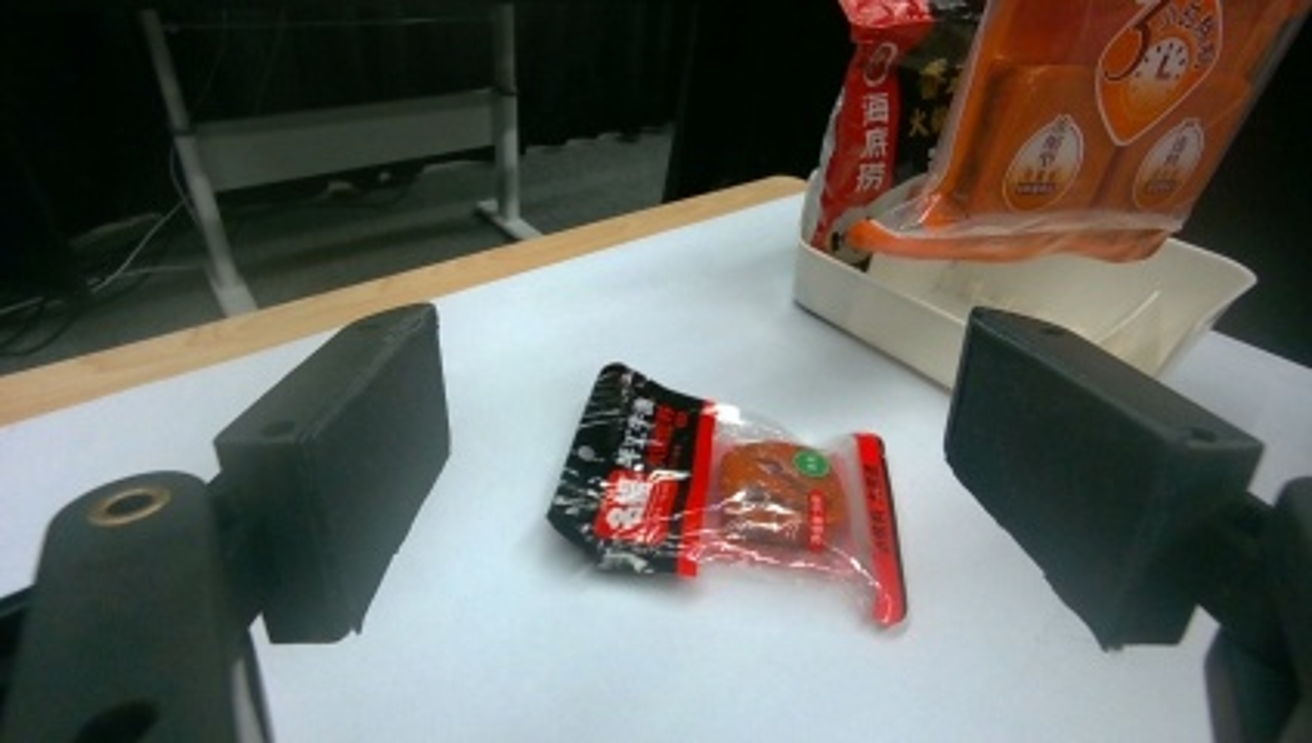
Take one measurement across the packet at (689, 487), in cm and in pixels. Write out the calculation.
True size: about 15.5 cm
Endpoints: (570, 455), (898, 545)
Size in pixels = sqrt((898 - 570)^2 + (545 - 455)^2) = 340 px
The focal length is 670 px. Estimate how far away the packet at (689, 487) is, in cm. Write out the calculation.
Depth = focal length * true size / size in pixels = 670 * 15.5 / 340 = 30.5 cm
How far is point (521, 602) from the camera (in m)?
0.269
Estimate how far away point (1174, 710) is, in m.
0.260
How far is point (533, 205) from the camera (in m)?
2.141
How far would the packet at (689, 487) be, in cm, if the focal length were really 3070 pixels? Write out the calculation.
Depth = focal length * true size / size in pixels = 3070 * 15.5 / 340 = 140.0 cm
